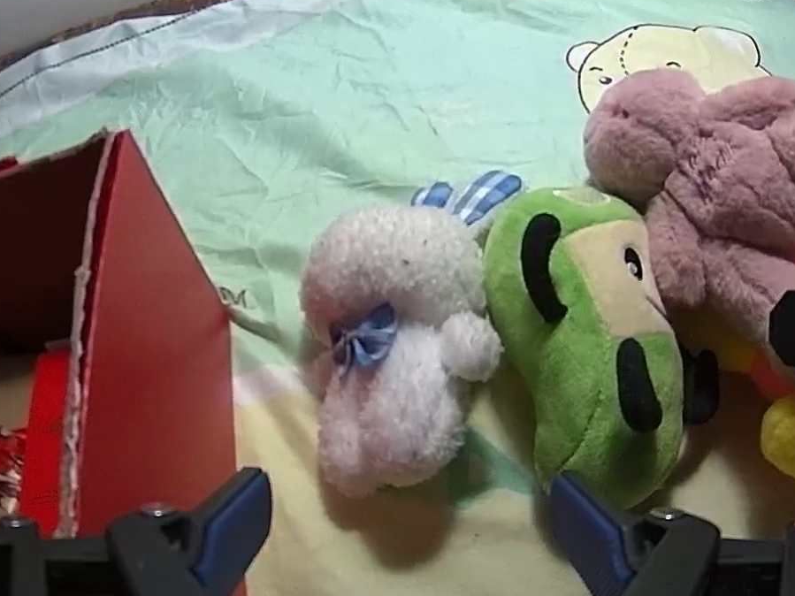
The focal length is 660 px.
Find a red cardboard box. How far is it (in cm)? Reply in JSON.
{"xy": [150, 300], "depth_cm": 22.3}
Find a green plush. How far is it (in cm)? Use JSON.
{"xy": [592, 344], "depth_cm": 22.2}
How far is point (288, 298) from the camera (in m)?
0.330
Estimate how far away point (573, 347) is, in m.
0.226
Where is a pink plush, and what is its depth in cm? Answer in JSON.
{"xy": [752, 185], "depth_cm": 21.4}
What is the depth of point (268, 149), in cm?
39.8
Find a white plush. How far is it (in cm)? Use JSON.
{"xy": [398, 353], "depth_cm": 24.5}
